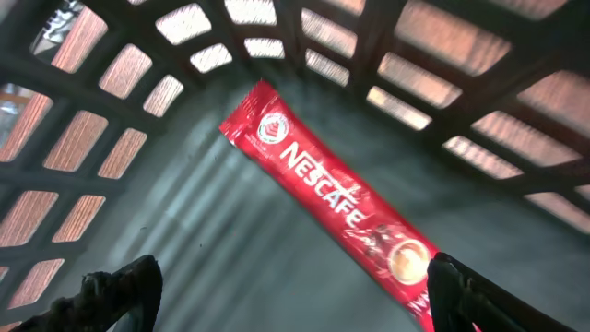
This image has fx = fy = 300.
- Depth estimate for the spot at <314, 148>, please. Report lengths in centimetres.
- 14.1 cm.
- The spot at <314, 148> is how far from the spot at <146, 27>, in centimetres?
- Best guess: 8.3 cm.
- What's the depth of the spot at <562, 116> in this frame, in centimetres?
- Looks like 7.7 cm.
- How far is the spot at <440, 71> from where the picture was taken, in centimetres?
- It's about 9.0 cm away.
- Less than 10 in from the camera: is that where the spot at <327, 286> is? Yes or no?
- yes
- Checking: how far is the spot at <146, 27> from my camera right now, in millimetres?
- Looks like 108 mm.
